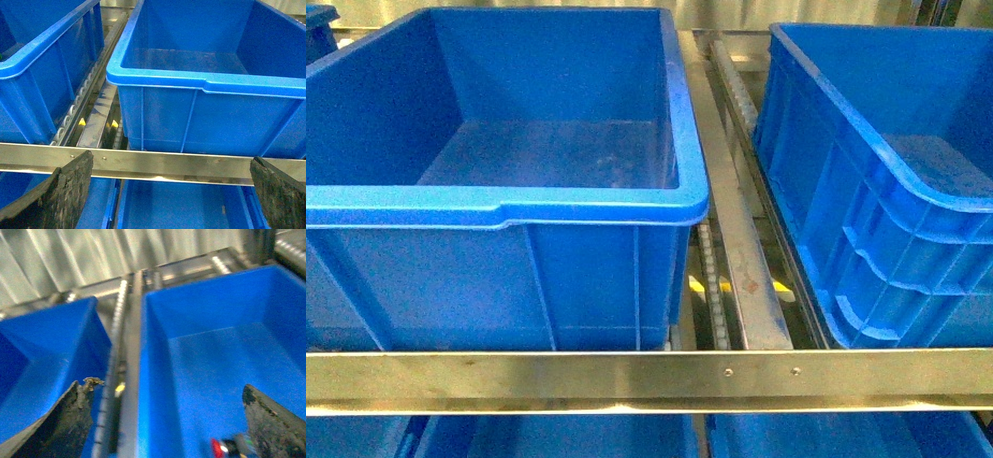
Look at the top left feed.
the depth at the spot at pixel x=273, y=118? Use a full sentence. The spot at pixel x=273, y=118 lies at roughly 10.0 in from the camera.
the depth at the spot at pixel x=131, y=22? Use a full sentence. The spot at pixel x=131, y=22 lies at roughly 15.7 in from the camera.
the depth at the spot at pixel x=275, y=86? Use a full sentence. The spot at pixel x=275, y=86 lies at roughly 8.1 in from the camera.
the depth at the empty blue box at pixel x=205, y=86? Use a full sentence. The empty blue box at pixel x=205, y=86 lies at roughly 8.3 in from the camera.
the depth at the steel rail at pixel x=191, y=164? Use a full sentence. The steel rail at pixel x=191, y=164 lies at roughly 11.5 in from the camera.
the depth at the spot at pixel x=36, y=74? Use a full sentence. The spot at pixel x=36, y=74 lies at roughly 11.1 in from the camera.
